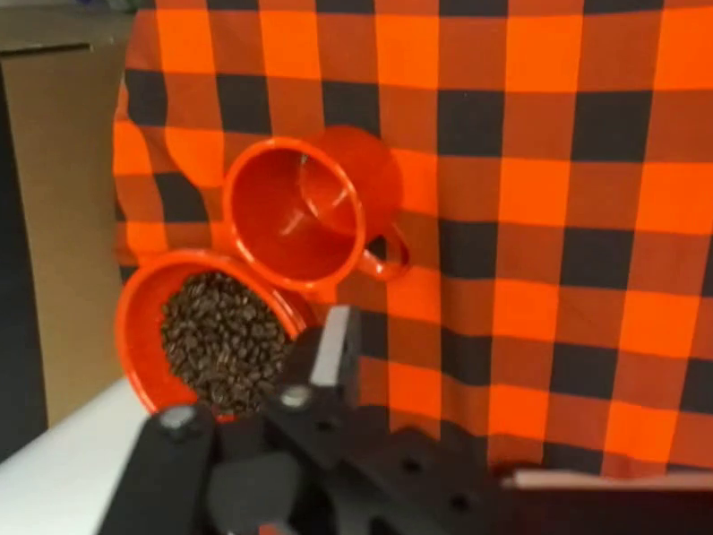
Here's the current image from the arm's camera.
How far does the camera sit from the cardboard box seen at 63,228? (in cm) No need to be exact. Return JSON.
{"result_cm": 64}
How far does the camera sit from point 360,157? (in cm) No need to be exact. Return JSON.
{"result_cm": 38}
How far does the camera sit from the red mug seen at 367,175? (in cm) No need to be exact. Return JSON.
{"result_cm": 38}
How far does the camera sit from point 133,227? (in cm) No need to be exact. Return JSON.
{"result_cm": 55}
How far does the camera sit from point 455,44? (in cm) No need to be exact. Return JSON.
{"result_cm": 38}
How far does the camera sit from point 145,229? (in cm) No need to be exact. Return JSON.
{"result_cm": 55}
